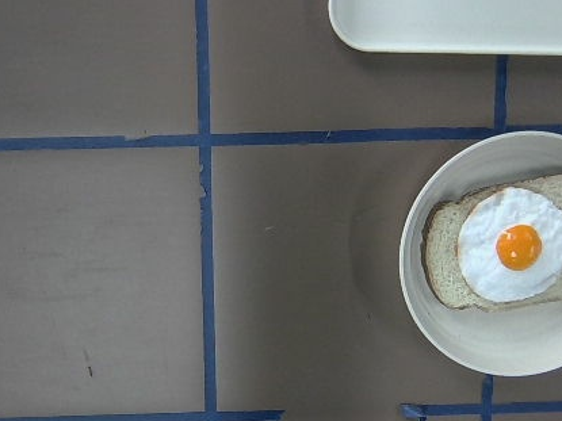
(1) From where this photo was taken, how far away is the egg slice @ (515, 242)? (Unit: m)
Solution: Approx. 0.495 m.
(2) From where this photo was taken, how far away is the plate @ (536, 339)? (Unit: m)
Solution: Approx. 0.531 m.
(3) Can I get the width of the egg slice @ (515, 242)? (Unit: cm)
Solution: Approx. 9.2 cm.
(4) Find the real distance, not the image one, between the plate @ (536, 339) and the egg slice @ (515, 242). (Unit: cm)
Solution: Approx. 9.6 cm.
